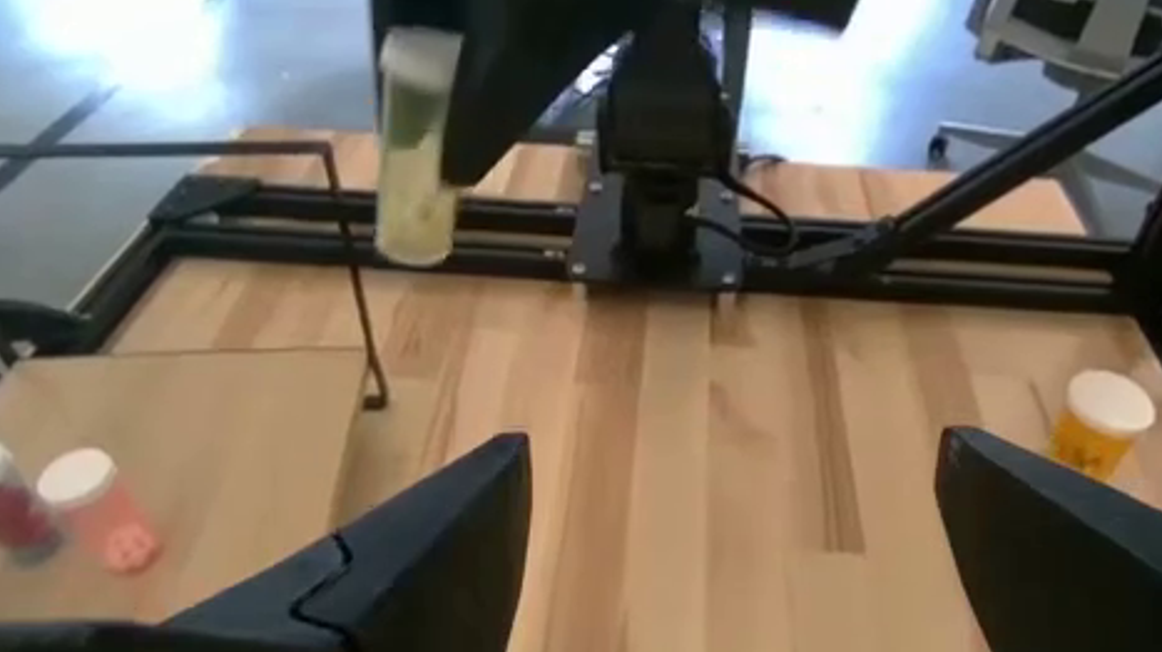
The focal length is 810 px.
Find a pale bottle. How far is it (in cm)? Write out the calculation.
Position in the image: (416, 153)
Edges: (414, 264), (421, 28)
Span in the image = sqrt((421 - 414)^2 + (264 - 28)^2) = 236 px
Actual span ≈ 6.6 cm
Depth = focal length * actual span / span in the image = 810 * 6.6 / 236 = 22.7 cm
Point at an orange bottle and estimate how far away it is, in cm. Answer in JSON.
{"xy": [1093, 424], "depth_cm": 43.8}
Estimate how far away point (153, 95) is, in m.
2.469
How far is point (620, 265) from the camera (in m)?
0.580
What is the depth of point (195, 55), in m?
2.676
